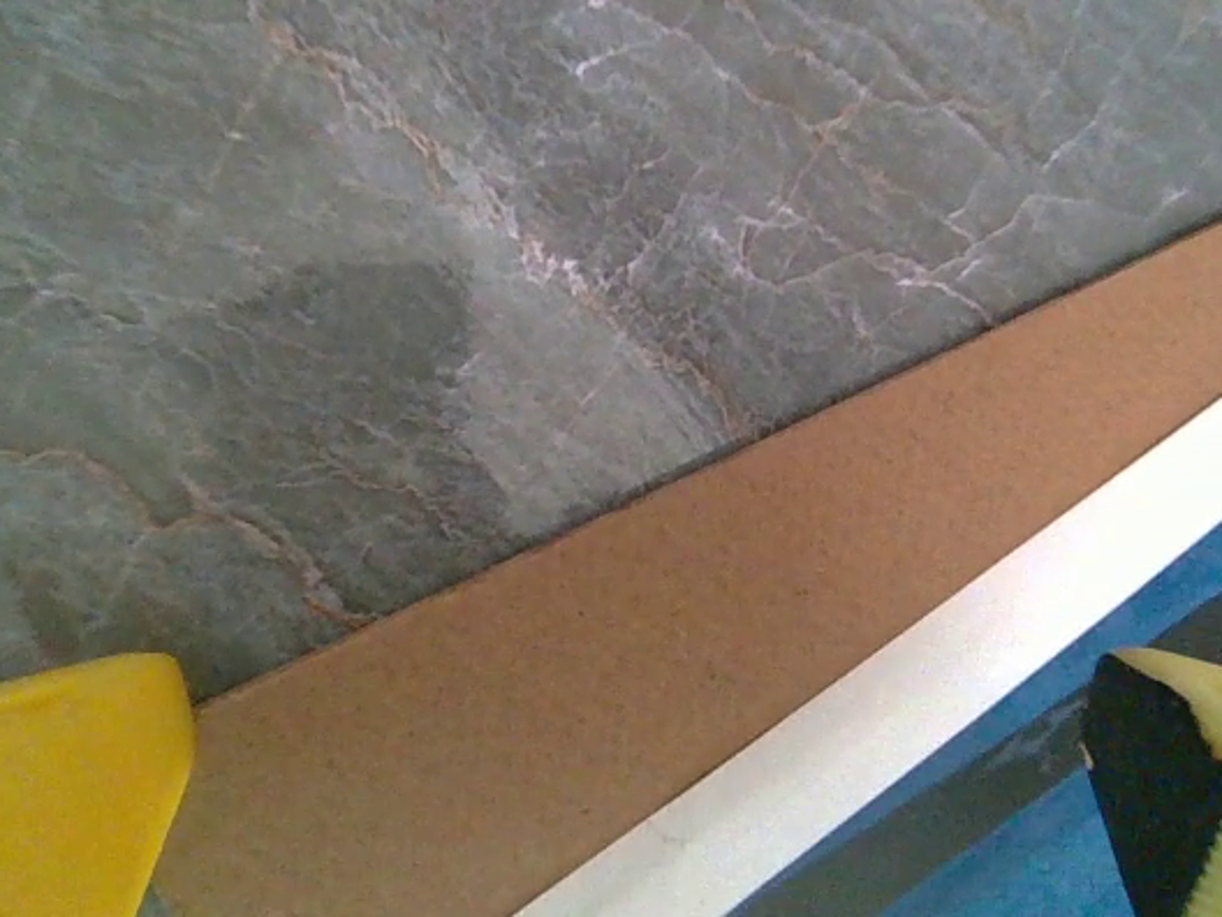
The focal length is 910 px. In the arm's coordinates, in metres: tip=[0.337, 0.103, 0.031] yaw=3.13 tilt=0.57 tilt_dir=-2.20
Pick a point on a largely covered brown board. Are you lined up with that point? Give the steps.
Largely covered brown board: pixel (704, 570)
Spot straight below the gripper: (588, 653)
Gap right in the image ~ 0.015 m
Gap up in the image ~ 0.009 m
Image right, in the arm's axes = (cos(yaw), sin(yaw)) = (cos(3.13), sin(3.13)) = (-1.000, 0.012)
Image up, in the arm's axes = (-sin(yaw), cos(yaw)) = (-0.012, -1.000)
Move = gap right * image right + gap up * image up = 0.015 * (-1.000, 0.012) + 0.009 * (-0.012, -1.000) = (-0.015, -0.009) m
New position = tip + move = (0.337, 0.103) + (-0.015, -0.009) = (0.322, 0.094) m
Length of the move = sqrt((-0.015)**2 + (-0.009)**2) = 0.017 m
Lined up (within 0.02 m)? 0.017 < 0.02, so yes
